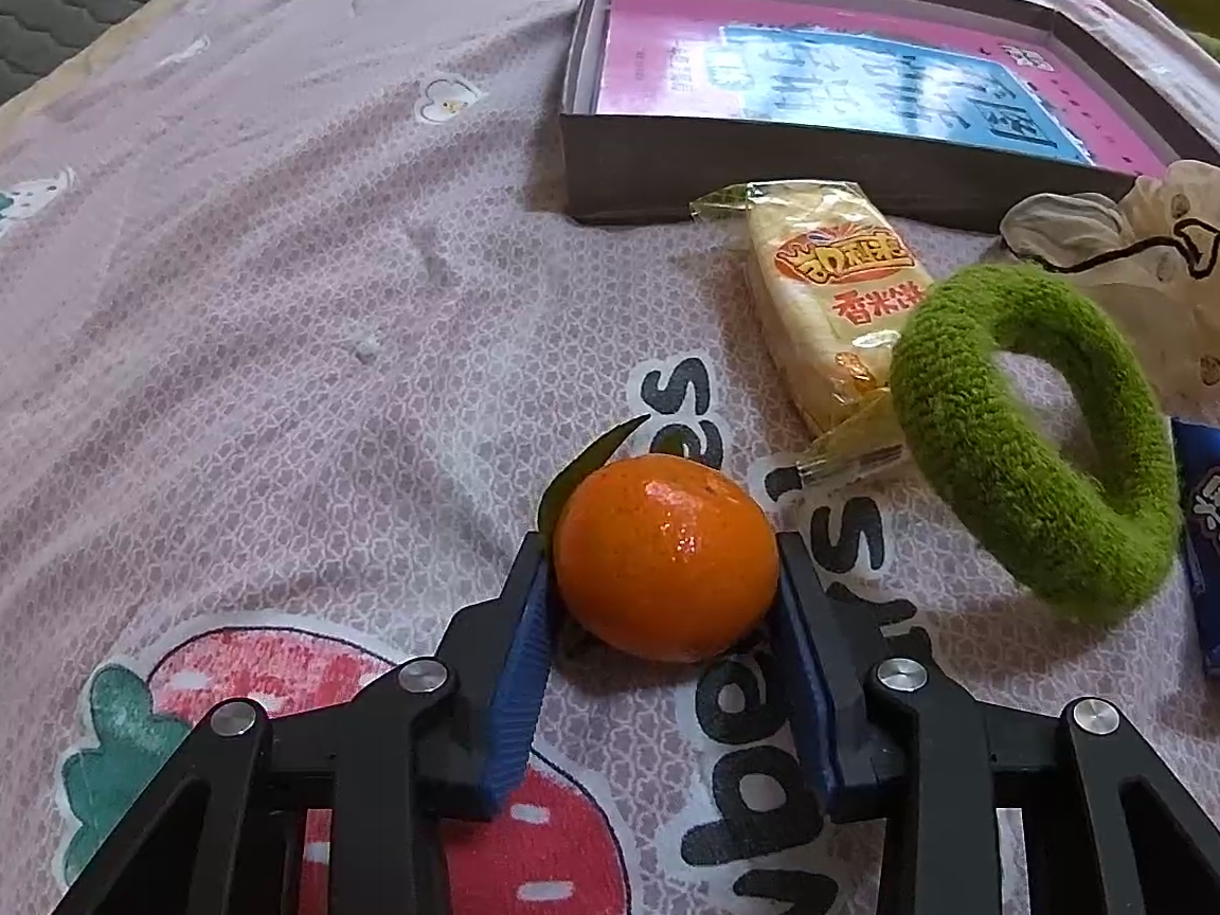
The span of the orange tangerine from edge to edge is 4 cm.
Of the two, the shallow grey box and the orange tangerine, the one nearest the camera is the orange tangerine.
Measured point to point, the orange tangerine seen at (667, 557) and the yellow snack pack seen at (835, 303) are 7 cm apart.
